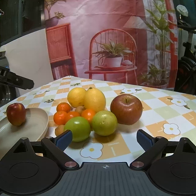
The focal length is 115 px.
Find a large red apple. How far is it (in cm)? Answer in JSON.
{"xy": [126, 109], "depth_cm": 20.5}
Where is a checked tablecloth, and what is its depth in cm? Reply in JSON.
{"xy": [171, 113], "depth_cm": 25.1}
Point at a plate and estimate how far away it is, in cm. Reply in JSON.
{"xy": [18, 134], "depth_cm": 21.3}
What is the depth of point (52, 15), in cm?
61.9
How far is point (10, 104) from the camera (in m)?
0.228
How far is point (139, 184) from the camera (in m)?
0.040
